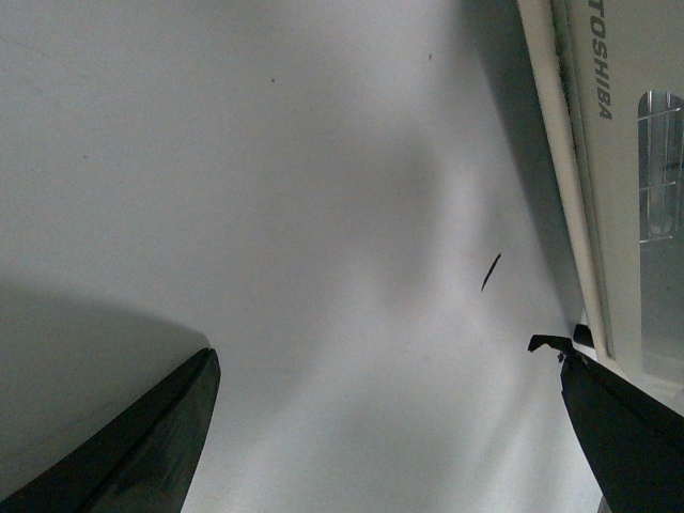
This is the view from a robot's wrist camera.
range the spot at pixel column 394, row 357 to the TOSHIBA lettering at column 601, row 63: 113 millimetres
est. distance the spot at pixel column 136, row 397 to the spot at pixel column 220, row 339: 21 millimetres
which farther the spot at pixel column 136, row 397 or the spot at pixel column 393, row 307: the spot at pixel column 393, row 307
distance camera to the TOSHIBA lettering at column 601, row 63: 125 millimetres
